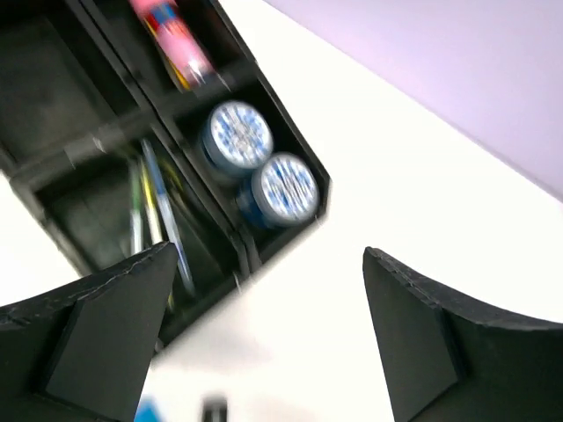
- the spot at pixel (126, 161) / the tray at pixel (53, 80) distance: 10.5 cm
